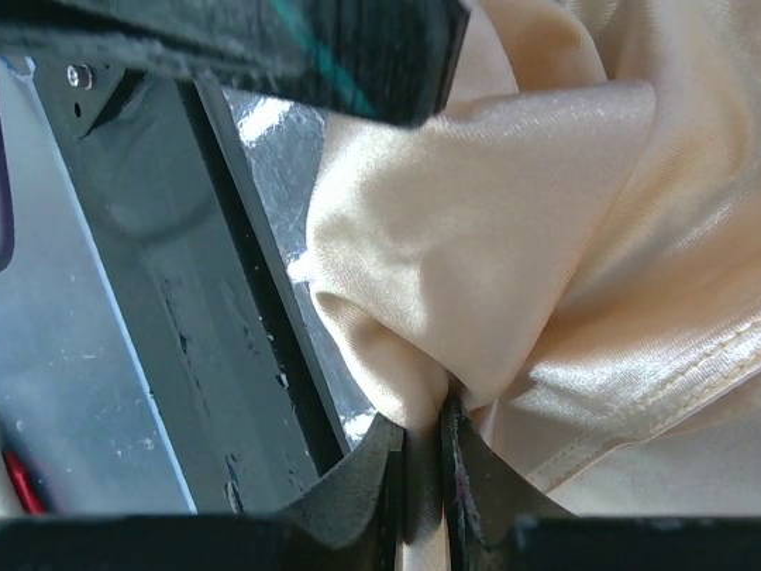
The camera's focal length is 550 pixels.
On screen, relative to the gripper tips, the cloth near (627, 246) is higher.
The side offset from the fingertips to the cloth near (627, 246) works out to 1.6 in to the right.
